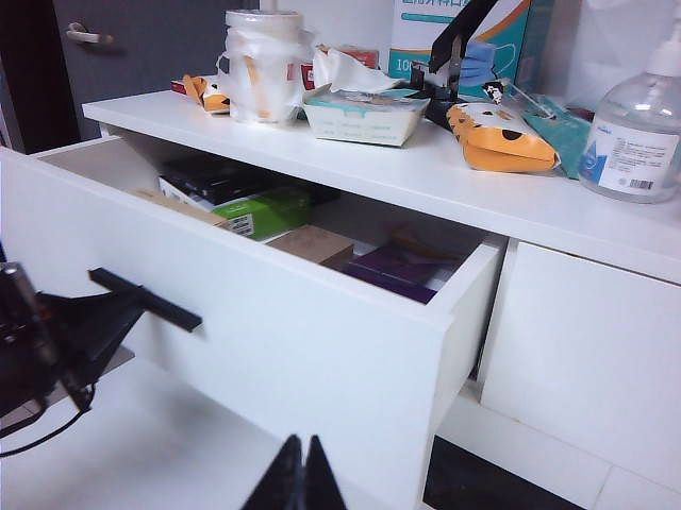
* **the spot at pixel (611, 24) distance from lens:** 56.6 centimeters
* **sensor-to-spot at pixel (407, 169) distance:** 48.5 centimeters
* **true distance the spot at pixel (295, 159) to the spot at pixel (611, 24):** 40.6 centimeters
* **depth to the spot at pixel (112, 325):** 42.4 centimeters
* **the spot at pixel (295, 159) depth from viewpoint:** 49.7 centimeters
